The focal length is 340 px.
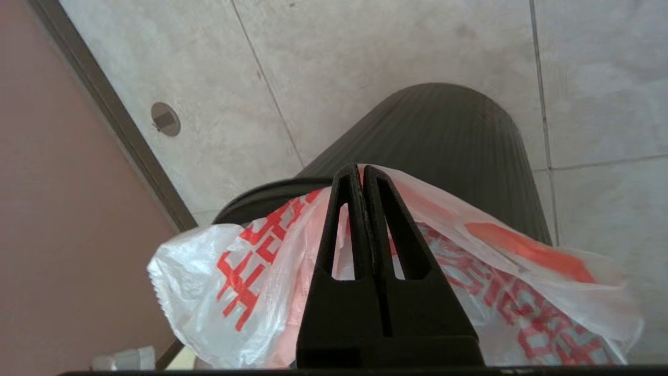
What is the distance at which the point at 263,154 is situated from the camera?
51.7cm

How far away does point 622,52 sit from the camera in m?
0.28

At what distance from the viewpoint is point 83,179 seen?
1.708 feet

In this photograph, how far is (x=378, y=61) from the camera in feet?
1.23

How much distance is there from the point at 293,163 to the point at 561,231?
358mm

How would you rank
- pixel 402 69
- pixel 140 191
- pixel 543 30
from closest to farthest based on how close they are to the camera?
1. pixel 543 30
2. pixel 402 69
3. pixel 140 191

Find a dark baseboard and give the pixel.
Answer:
(112, 112)

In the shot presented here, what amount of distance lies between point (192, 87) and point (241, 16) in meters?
0.14

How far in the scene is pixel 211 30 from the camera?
447mm

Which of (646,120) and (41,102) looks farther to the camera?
(41,102)

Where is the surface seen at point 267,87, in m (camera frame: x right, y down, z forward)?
(-0.089, -0.135, 0.452)

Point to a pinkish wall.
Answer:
(58, 220)

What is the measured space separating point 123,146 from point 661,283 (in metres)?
0.78

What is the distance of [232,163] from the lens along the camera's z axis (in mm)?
553

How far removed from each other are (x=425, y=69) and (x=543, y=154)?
156 mm

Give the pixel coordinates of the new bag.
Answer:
(250, 271)

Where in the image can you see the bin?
(449, 135)

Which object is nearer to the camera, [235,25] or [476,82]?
[476,82]

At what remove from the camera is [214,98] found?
19.65 inches

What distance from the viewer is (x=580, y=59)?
0.30m

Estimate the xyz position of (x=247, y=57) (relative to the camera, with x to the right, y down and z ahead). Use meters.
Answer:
(-0.115, -0.173, 0.442)
